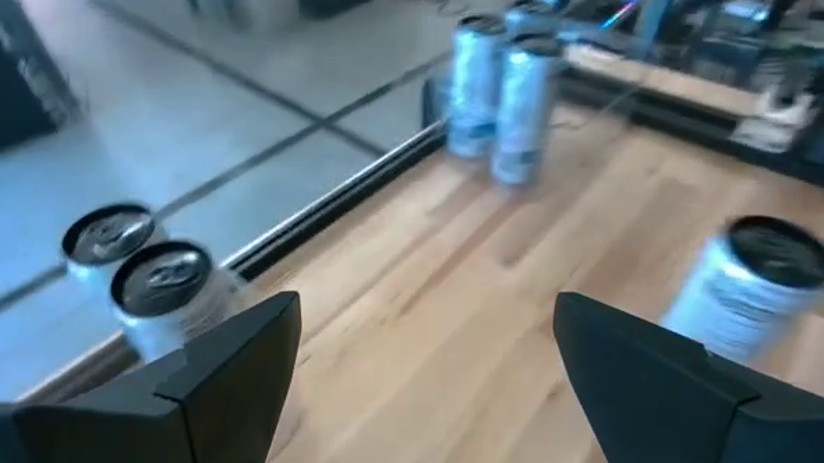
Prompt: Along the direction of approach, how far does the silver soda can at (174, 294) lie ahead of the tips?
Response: Counting only the direction the gripper points, the silver soda can at (174, 294) is ahead of the jaw tips by 11.7cm.

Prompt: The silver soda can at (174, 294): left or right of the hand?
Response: Compared with the jaws, the silver soda can at (174, 294) is off to the left.

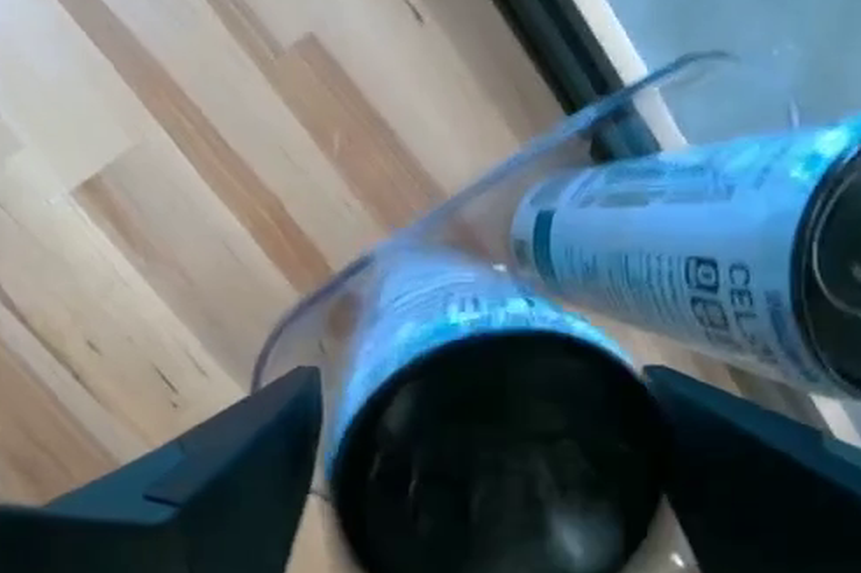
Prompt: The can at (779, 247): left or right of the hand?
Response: Compared with the jaws, the can at (779, 247) is off to the right.

